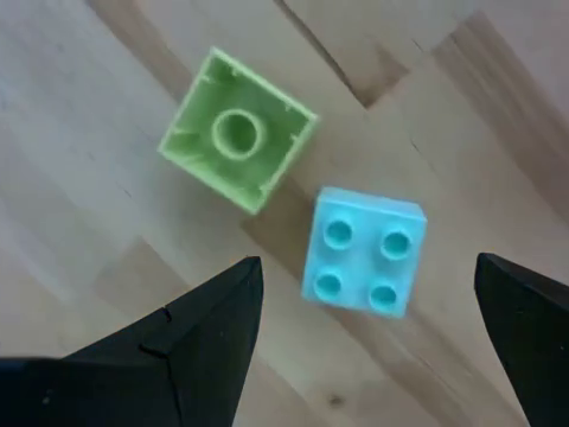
Question: If the small light-teal four-stud block located at (x=370, y=227) tows the light green plastic block located at (x=238, y=134) behind it, which way is the pair heading in the image, right or left?
Answer: Right.

Question: Shifting the small light-teal four-stud block located at (x=370, y=227) which way, right or left in the camera view, would widen the horizontal gap between it and the light green plastic block located at (x=238, y=134)?
Answer: Right.

